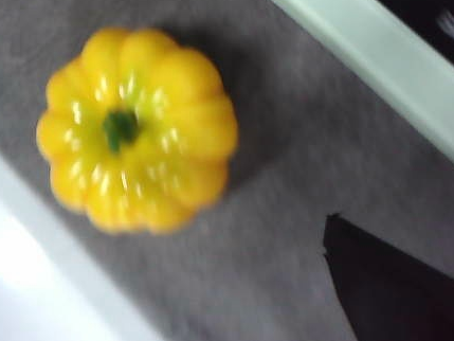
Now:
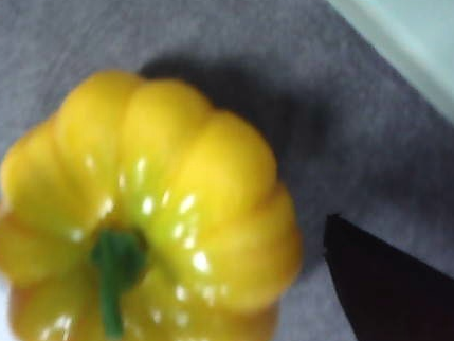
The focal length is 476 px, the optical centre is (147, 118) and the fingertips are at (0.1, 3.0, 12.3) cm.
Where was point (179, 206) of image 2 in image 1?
[154, 95]
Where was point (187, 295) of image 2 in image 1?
[163, 148]
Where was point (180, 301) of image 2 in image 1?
[159, 152]
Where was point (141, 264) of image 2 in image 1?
[133, 130]
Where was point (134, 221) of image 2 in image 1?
[129, 107]
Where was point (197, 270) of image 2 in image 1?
[167, 132]
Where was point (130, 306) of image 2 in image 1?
[129, 157]
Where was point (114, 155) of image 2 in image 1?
[115, 71]
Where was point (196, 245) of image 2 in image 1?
[165, 117]
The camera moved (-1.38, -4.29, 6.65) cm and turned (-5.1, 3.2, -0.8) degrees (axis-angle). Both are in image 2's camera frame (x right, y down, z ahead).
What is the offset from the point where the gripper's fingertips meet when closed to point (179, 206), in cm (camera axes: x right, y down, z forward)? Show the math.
Match in image 1: (154, 95)
Lens distortion: small
With the camera's turn undone = (154, 95) rotated by (5.1, -3.2, 0.8) degrees = (128, 52)
Disparity in y = 52 - 206 = -154 px
Pixels from centre = 52 - 118 = -66 px
Depth = (focal length * move down - pixels from centre * move ahead) / disparity = (476 * (-4.29) - (-66) * 6.65) / (-154) = (-2042.04 - (-438.9)) / (-154) = -1603.14 / (-154) = 10.4 cm
Right of the camera = (x - centre x) * depth / focal length = (179 - 147) * 10.4 / 476 = 0.7 cm
Down from the camera = (y - centre y) * depth / focal length = (206 - 118) * 10.4 / 476 = 1.9 cm
From the fingertips = (right, down, depth) - fingertips = (0.7, 1.9, 10.4) - (0.1, 3.0, 12.3) = (0.6, -1.1, -1.9) cm
Would the fingertips close on that exact spot? maybe
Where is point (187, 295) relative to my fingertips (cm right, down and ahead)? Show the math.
Match in image 1: (163, 148)
Lens distortion: small
With the camera's turn undone = (163, 148) rotated by (5.1, -3.2, 0.8) degrees = (136, 106)
Disparity in y = 106 - 295 = -189 px
Pixels from centre = 106 - 118 = -12 px
Depth = (focal length * move down - pixels from centre * move ahead) / disparity = (476 * (-4.29) - (-12) * 6.65) / (-189) = (-2042.04 - (-79.8)) / (-189) = -1962.24 / (-189) = 10.4 cm
Right of the camera = (x - centre x) * depth / focal length = (187 - 147) * 10.4 / 476 = 0.9 cm
Down from the camera = (y - centre y) * depth / focal length = (295 - 118) * 10.4 / 476 = 3.9 cm
From the fingertips = (right, down, depth) - fingertips = (0.9, 3.9, 10.4) - (0.1, 3.0, 12.3) = (0.8, 0.9, -1.9) cm
Would the fingertips close on that exact spot? yes
